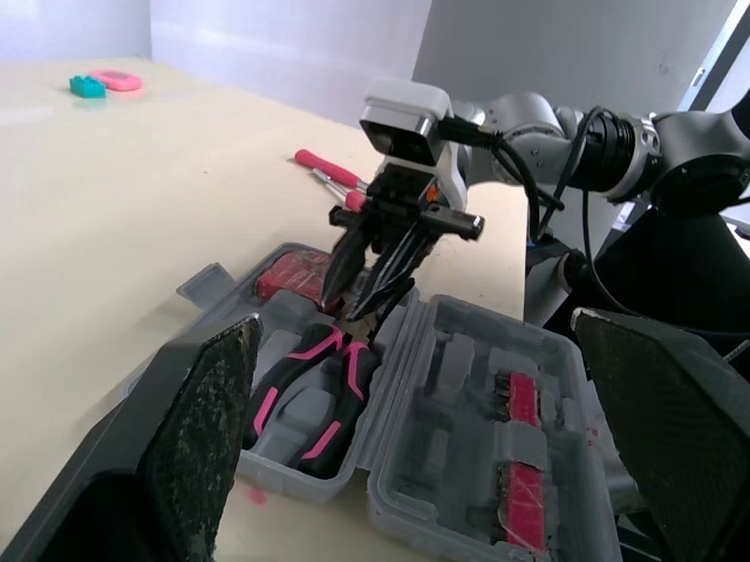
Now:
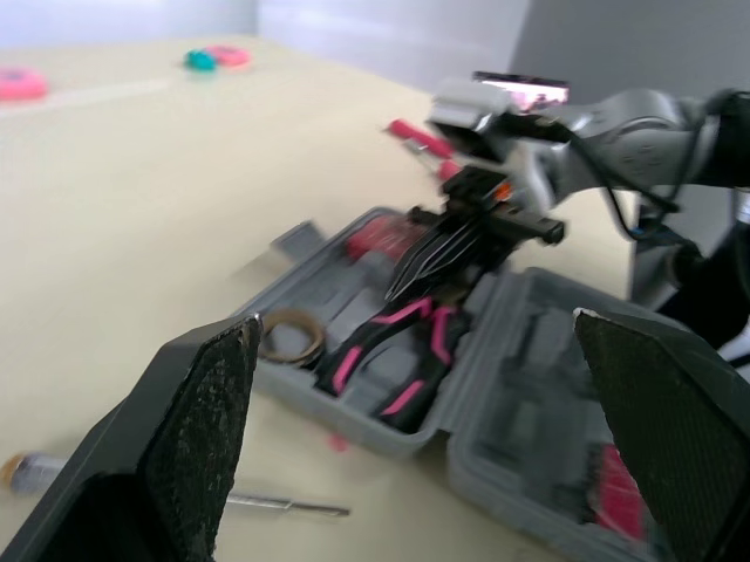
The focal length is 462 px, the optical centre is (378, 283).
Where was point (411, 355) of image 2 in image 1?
[326, 394]
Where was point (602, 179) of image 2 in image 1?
moved
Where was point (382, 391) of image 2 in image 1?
[300, 435]
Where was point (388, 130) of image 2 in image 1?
[293, 160]
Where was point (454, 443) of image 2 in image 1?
[372, 480]
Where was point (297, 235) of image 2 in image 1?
[204, 279]
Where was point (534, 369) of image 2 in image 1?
[444, 396]
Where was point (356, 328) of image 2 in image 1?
[269, 370]
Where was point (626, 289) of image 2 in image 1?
[522, 308]
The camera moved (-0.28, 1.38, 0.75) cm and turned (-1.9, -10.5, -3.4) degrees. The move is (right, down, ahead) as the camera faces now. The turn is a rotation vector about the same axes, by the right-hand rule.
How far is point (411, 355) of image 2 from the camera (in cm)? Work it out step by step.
Match in image 1: (326, 394)
Lens distortion: small
Corrected for the turn = (326, 394) rotated by (1.9, 10.5, 3.4) degrees = (405, 377)
Disparity in y = 377 - 355 = 22 px
Pixels from centre = 377 - 283 = 94 px
Depth = (focal length * move down - pixels from centre * move ahead) / disparity = (462 * 1.38 - 94 * 0.75) / 22 = (637.56 - 70.5) / 22 = 567.06 / 22 = 25.8 cm
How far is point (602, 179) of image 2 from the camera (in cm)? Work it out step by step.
Match in image 1: it moved, so can't triangulate
Estimated depth ≈ 28.8 cm
